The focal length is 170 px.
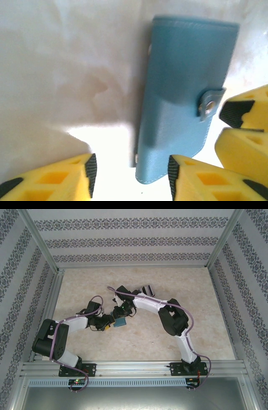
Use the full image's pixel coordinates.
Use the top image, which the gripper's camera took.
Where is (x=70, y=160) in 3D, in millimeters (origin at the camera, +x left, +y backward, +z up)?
(29, -79, -29)

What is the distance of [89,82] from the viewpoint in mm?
79

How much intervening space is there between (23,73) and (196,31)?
0.254ft

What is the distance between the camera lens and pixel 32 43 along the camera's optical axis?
0.060 metres

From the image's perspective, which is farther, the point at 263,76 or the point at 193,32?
the point at 263,76

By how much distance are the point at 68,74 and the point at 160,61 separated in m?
0.043

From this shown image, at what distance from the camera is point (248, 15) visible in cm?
14.7

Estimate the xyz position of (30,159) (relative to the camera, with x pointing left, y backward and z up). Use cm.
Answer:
(4.6, -7.5, -2.6)

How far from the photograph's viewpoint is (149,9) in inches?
3.32

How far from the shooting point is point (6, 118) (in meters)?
0.064

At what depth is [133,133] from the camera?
0.362ft

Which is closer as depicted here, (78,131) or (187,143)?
(78,131)

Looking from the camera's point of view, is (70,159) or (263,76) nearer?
(70,159)

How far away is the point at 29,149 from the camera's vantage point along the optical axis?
0.073 meters

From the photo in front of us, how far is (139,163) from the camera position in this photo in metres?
0.110

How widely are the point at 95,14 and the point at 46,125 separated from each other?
0.175 feet
